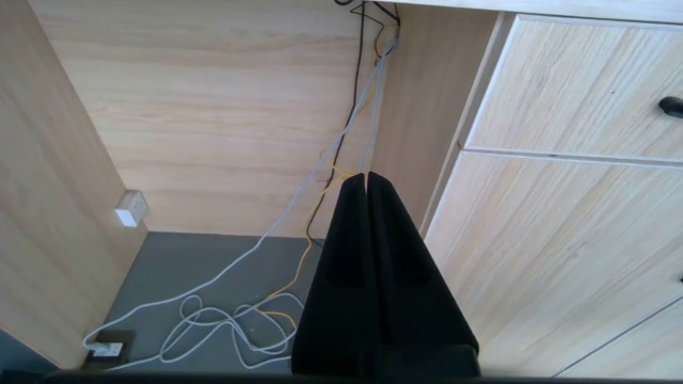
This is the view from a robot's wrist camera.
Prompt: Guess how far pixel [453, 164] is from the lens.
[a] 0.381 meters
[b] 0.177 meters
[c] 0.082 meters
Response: a

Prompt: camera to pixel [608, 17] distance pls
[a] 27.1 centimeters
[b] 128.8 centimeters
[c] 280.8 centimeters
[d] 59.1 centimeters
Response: a

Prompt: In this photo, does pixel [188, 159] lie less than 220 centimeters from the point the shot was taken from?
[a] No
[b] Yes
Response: b

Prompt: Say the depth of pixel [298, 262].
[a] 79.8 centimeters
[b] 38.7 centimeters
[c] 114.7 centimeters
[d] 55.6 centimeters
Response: c

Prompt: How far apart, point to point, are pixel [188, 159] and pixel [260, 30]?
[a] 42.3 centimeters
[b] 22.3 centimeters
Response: a

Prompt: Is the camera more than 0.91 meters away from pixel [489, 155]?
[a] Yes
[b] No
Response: b

